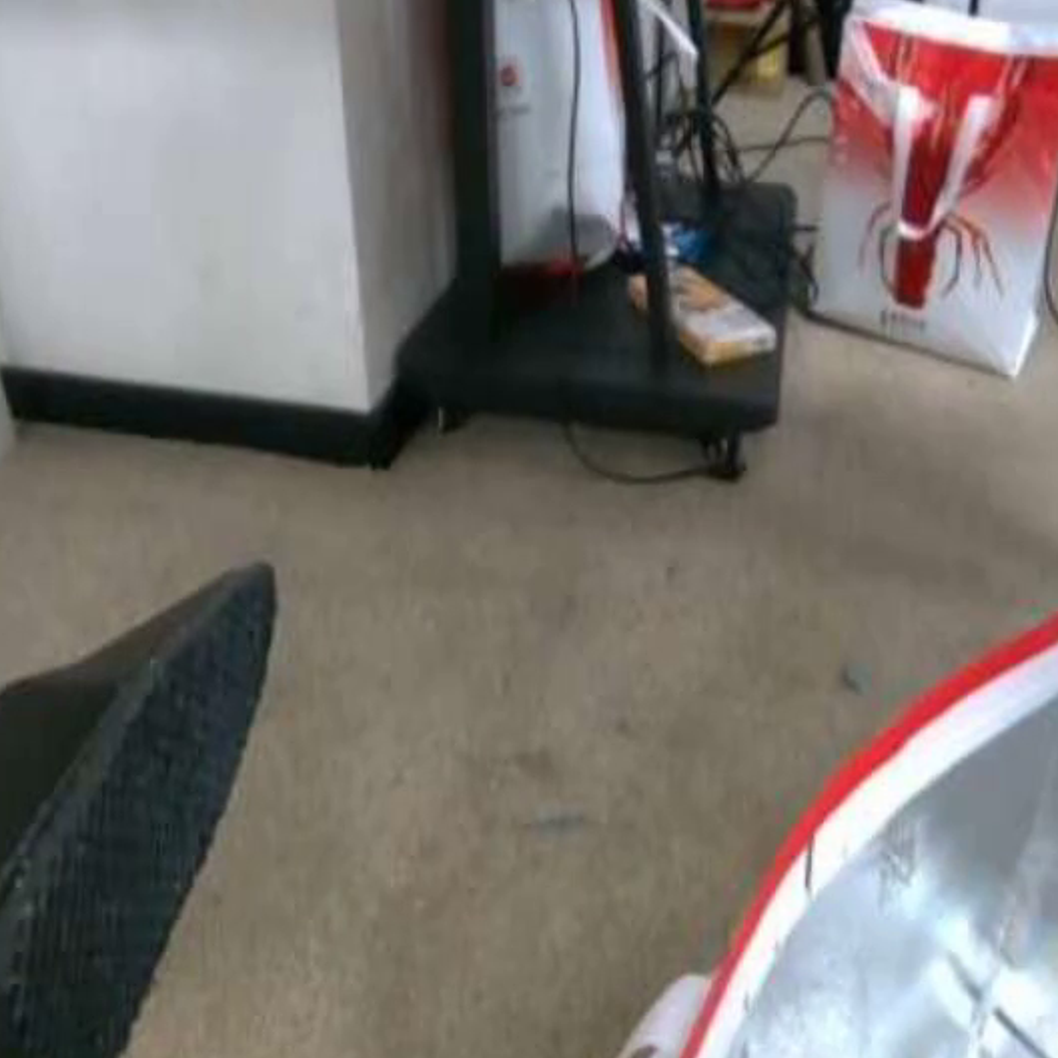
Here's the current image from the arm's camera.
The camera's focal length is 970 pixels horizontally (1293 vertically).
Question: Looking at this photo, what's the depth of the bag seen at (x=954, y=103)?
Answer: 1.161 m

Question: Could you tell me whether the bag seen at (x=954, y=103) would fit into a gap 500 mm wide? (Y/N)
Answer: Y

